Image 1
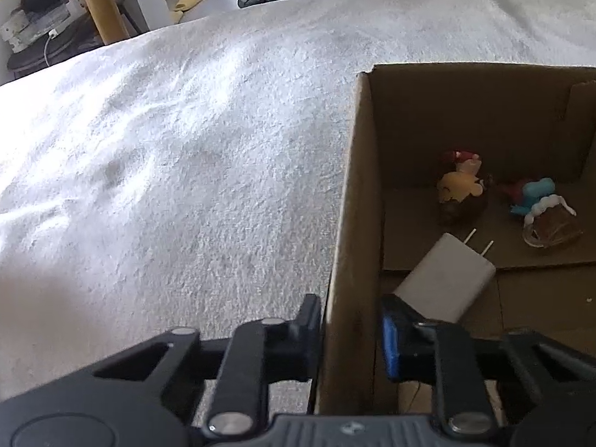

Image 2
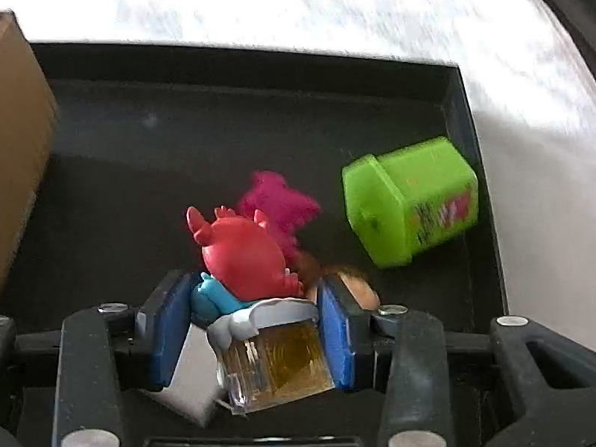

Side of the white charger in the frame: left.
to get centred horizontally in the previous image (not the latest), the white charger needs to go left.
